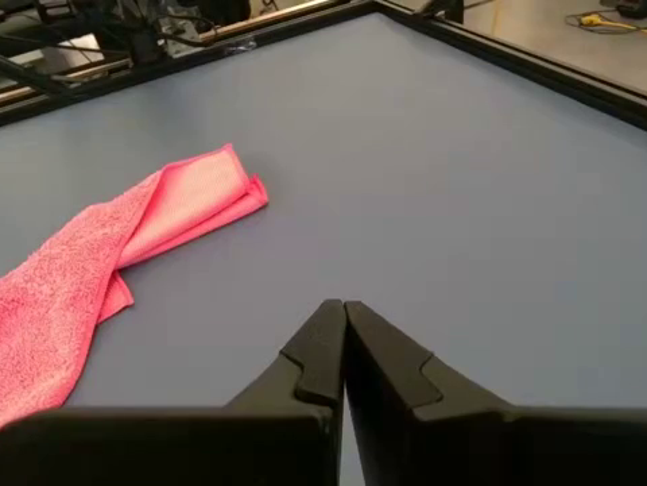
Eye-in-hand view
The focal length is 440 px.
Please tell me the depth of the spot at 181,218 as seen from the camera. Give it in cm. 34.0 cm.
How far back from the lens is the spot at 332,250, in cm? 31.0 cm.
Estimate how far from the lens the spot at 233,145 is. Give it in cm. 45.4 cm.
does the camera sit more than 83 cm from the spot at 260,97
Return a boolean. False
